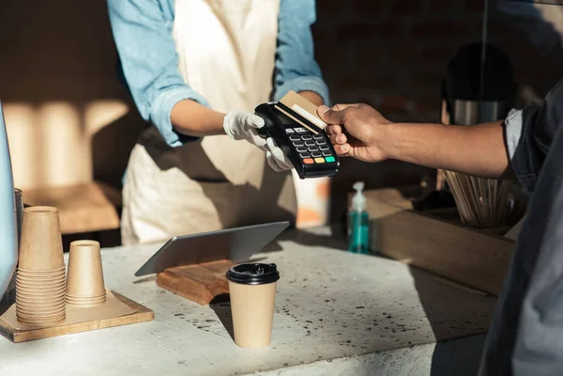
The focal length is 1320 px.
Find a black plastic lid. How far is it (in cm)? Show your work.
Location: (253, 274)
Endpoints: (227, 274), (279, 274)
Apparent size = 279 - 227 = 52 px
True size ≈ 8.4 cm
Depth = focal length * true size / apparent size = 1320 * 8.4 / 52 = 213.2 cm
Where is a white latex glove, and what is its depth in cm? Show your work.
Location: (251, 135)
Endpoints: (228, 113), (291, 168)
Apparent size = sqrt((291 - 228)^2 + (168 - 113)^2) = 84 px
True size ≈ 15.6 cm
Depth = focal length * true size / apparent size = 1320 * 15.6 / 84 = 245.1 cm
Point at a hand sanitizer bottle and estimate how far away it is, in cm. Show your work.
Location: (358, 222)
Endpoints: (358, 181), (359, 252)
Apparent size = sqrt((359 - 358)^2 + (252 - 181)^2) = 71 px
True size ≈ 14.9 cm
Depth = focal length * true size / apparent size = 1320 * 14.9 / 71 = 277.0 cm
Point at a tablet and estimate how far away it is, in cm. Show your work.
Location: (212, 247)
Endpoints: (135, 274), (287, 227)
Apparent size = sqrt((287 - 135)^2 + (274 - 227)^2) = 159 px
True size ≈ 30.5 cm
Depth = focal length * true size / apparent size = 1320 * 30.5 / 159 = 253.2 cm
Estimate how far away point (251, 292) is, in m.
2.144
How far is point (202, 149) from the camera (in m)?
3.004
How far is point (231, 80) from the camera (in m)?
3.018
